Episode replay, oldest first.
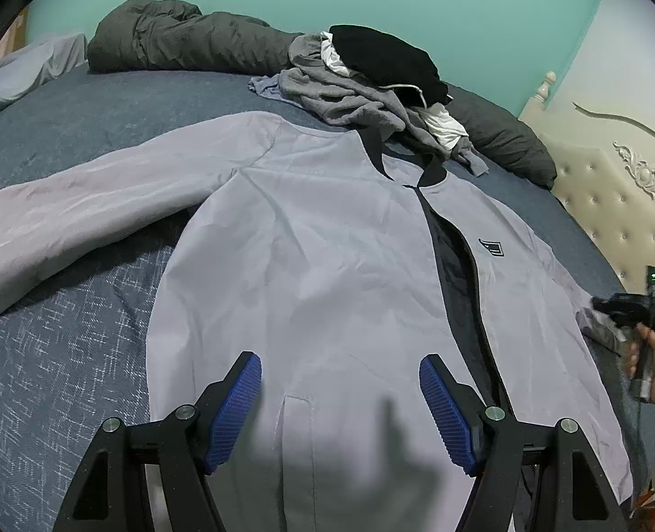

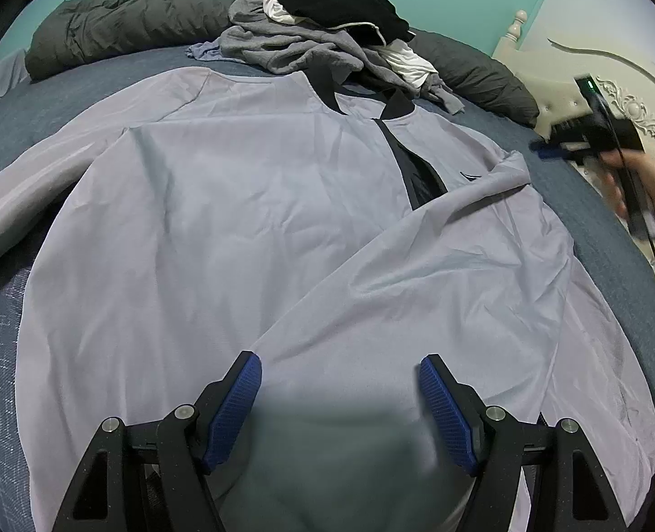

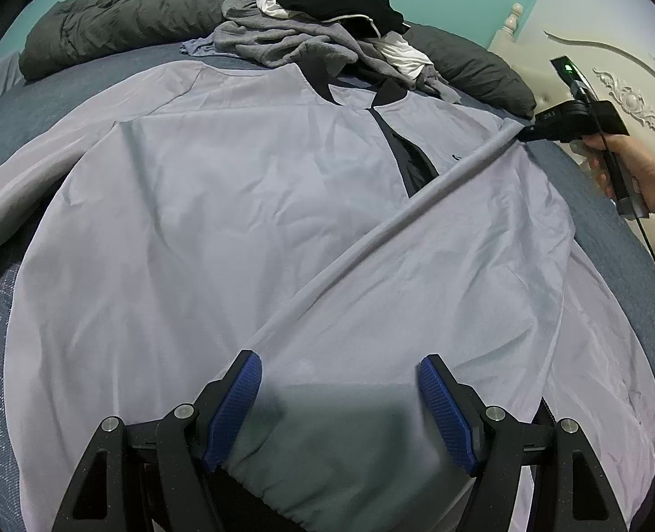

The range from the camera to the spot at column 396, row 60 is forty-seven centimetres.
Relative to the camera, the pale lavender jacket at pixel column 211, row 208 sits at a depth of fourteen centimetres.
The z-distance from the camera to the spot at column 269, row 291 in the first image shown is eighteen centimetres.
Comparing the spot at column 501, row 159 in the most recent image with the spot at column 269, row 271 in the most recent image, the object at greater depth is the spot at column 501, row 159 in the most recent image.
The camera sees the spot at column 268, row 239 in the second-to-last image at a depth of fifteen centimetres.
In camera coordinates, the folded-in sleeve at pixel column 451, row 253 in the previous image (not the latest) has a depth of eighteen centimetres.
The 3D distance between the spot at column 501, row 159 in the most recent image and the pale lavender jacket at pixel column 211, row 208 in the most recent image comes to thirty centimetres.
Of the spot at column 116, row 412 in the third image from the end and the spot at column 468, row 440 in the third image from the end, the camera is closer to the spot at column 468, row 440 in the third image from the end.
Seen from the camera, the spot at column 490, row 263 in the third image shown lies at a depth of eighteen centimetres.
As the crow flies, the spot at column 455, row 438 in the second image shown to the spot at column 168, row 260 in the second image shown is fourteen centimetres.
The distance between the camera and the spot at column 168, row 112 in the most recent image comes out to sixteen centimetres.
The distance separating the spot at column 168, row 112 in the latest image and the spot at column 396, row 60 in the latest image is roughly fifty-three centimetres.
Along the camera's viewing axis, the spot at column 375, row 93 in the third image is thirty-five centimetres out.
